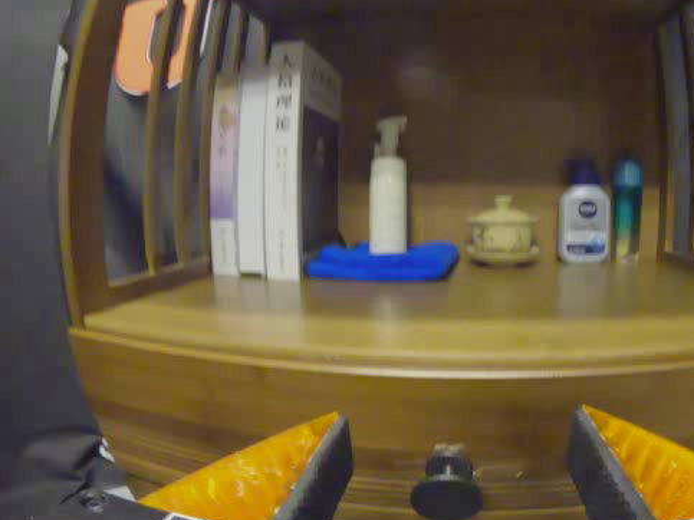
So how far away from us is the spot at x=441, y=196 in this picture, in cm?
Depth: 56.9 cm.
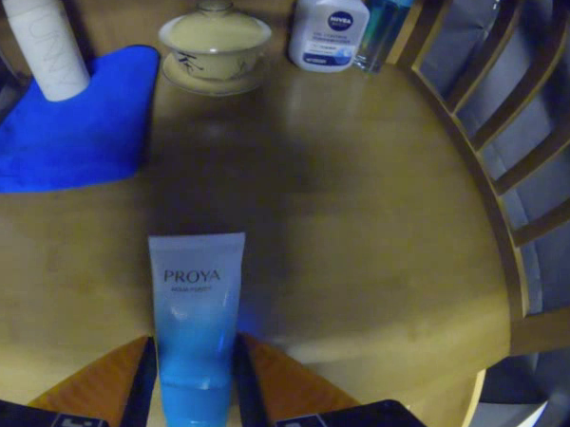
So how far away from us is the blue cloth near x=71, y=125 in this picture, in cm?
Depth: 16.5 cm.
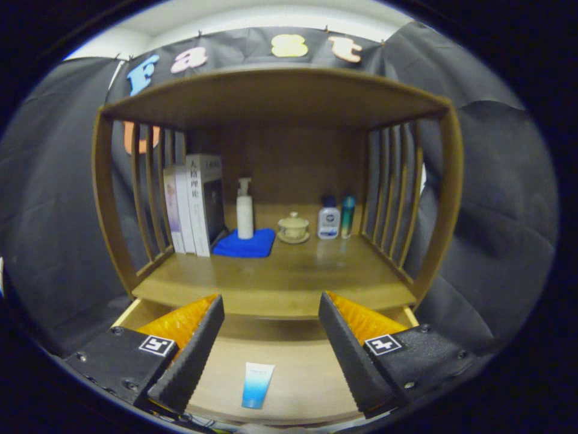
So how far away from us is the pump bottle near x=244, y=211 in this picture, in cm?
Depth: 51.8 cm.
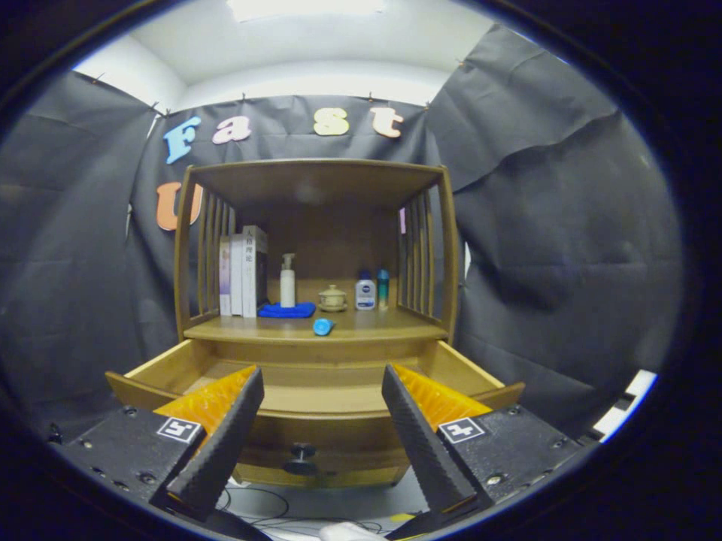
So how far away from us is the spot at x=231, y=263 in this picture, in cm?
Depth: 57.1 cm.
